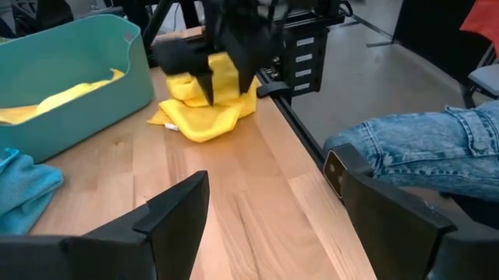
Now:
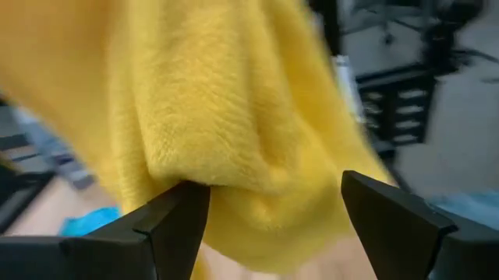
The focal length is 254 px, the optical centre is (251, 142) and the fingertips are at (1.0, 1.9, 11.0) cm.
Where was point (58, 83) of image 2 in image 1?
out of view
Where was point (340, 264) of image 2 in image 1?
[236, 194]
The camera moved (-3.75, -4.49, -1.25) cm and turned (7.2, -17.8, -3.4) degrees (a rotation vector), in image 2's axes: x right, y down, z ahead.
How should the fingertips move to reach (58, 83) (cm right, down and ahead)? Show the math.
In image 1: out of view, so can't triangulate
Estimated depth ≈ 12.9 cm
Right of the camera ≈ -10.0 cm
Down from the camera ≈ -3.1 cm
From the fingertips = (right, down, depth) − fingertips = (-10.0, -3.1, 12.9) − (1.0, 1.9, 11.0) = (-11.0, -5.0, 1.9) cm
Is that point where the fingertips would close? no
